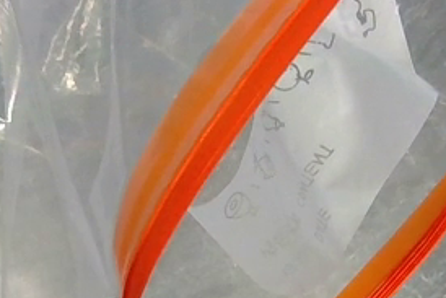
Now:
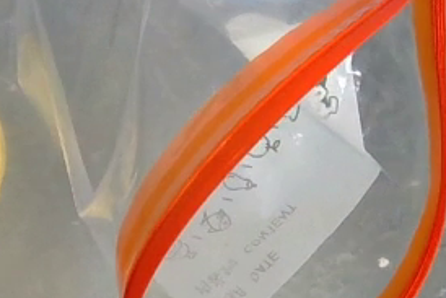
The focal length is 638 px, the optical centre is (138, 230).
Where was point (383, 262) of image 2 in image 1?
out of view
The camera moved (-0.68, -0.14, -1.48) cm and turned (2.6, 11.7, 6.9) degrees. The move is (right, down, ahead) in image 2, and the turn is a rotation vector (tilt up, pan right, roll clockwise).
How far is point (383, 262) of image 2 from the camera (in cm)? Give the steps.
In image 1: out of view, so can't triangulate
Depth ≈ 40.3 cm
